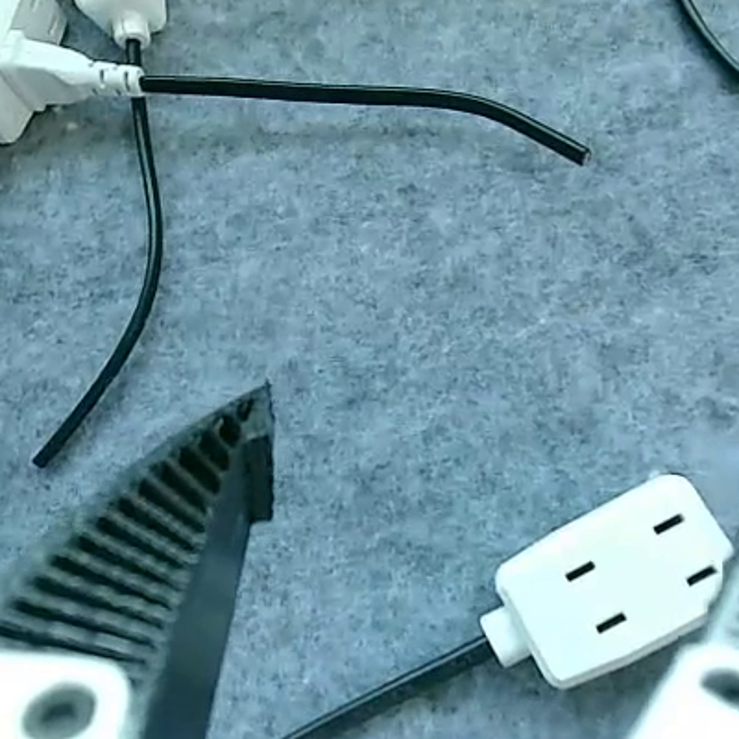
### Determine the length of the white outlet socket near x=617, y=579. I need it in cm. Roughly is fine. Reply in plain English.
The physical length of the white outlet socket near x=617, y=579 comes to roughly 6 centimetres.

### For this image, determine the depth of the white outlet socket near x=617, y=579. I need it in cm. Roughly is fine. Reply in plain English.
The estimated depth of the white outlet socket near x=617, y=579 from the camera is 18 centimetres.

